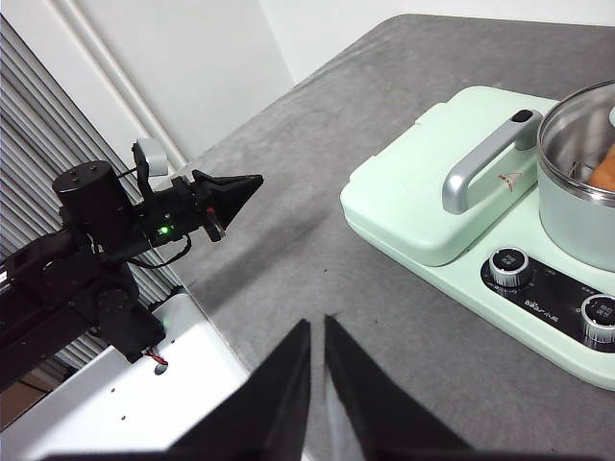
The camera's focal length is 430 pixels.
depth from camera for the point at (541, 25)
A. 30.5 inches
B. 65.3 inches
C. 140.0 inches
A
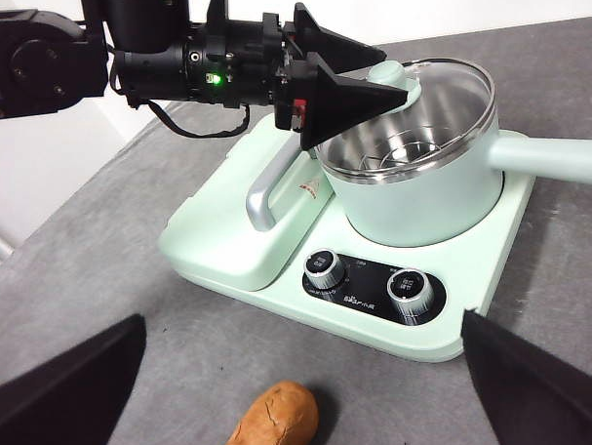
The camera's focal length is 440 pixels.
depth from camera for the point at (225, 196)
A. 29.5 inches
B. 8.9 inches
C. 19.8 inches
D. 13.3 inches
C
